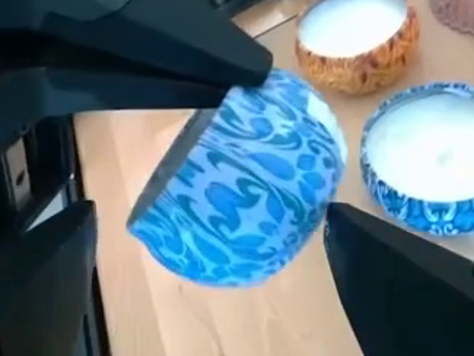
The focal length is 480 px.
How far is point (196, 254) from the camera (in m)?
0.10
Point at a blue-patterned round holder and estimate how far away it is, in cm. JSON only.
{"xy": [457, 218], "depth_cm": 17.5}
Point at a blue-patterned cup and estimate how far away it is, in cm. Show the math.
Position in the image: (239, 190)
Endpoints: (185, 276), (309, 87)
Size in pixels = √((309 − 185)² + (276 − 87)²) = 226 px
Actual size ≈ 5.1 cm
Depth = focal length × actual size / size in pixels = 480 × 5.1 / 226 = 10.8 cm
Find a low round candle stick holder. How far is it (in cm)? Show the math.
Position in the image: (447, 153)
Endpoints: (447, 83), (447, 235)
Size in pixels = 235 − 83 = 152 px
Actual size ≈ 6.3 cm
Depth = focal length × actual size / size in pixels = 480 × 6.3 / 152 = 19.9 cm
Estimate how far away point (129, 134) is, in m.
0.53
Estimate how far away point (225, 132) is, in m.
0.10
